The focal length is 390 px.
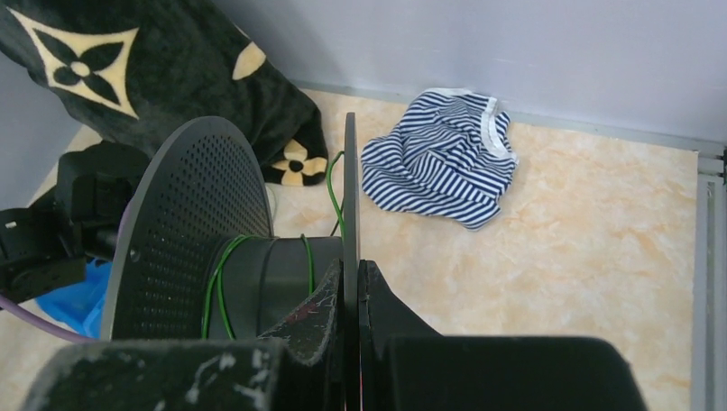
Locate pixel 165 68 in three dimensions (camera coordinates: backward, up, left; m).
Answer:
(-0.512, 0.179, 0.259)

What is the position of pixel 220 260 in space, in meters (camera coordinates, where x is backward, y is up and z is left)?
(-0.166, -0.024, 0.061)

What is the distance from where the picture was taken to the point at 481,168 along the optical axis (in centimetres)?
57.0

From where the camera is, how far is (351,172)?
13.8cm

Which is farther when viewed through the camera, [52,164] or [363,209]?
[52,164]

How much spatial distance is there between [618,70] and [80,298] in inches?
34.17

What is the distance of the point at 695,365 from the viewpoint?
0.456 m

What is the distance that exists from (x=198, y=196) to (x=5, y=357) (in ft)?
2.420

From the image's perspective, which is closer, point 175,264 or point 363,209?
point 175,264

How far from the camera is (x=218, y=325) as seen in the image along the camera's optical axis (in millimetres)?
155

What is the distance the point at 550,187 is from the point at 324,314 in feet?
1.879

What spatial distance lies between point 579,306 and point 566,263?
6.0 cm

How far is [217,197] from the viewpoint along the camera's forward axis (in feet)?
0.559

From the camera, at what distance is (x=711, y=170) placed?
1.848ft

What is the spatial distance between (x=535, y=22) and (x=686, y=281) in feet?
1.291

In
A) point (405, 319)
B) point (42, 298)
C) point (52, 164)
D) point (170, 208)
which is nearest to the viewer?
point (405, 319)

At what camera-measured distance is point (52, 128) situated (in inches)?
31.89

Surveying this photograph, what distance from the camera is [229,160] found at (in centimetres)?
18.3

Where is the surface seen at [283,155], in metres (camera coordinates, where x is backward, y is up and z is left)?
(-0.675, 0.086, 0.137)

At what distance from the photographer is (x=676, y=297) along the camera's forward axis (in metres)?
0.488

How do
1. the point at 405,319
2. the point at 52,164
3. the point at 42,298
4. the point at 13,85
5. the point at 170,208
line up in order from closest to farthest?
the point at 405,319, the point at 170,208, the point at 42,298, the point at 13,85, the point at 52,164

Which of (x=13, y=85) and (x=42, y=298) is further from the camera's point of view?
(x=13, y=85)

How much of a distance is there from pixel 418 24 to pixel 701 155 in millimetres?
467
